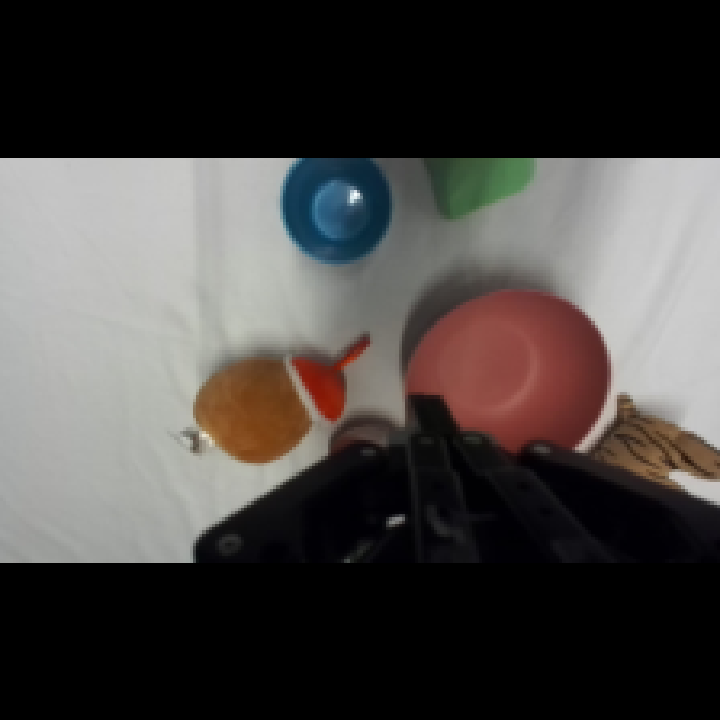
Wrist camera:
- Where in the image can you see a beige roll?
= No beige roll visible
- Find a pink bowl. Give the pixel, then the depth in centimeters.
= (512, 368), 38.7 cm
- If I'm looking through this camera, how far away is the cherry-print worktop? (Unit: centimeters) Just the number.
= No cherry-print worktop visible
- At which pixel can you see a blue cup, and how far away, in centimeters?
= (339, 207), 34.6 cm
